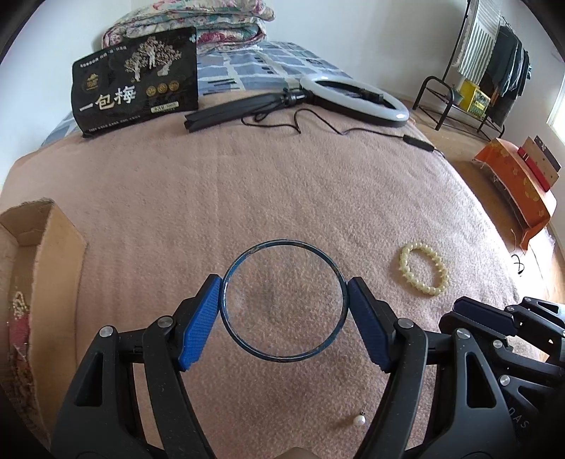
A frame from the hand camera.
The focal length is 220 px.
Using depth, how far is point (446, 292) from the folded tripod at pixel (240, 108)? -> ~35.3 centimetres
Estimate how far from the lens point (436, 189) is. -> ~26.1 centimetres
Which object, point (446, 292) or the black snack bag at pixel (136, 79), has more distance to the camera? -> the black snack bag at pixel (136, 79)
Does point (425, 277) lie beyond 7 centimetres of the camera? (yes/no) -> yes
depth from camera for the folded tripod at pixel (240, 108) -> ~28.7 centimetres
Point (349, 163) is how far from the camera? -> ~26.2 centimetres
Is point (461, 283) farther from the camera than point (268, 122)? (yes/no) -> no
Give the depth of point (284, 98) relative to the camera. -> ~32.3 centimetres
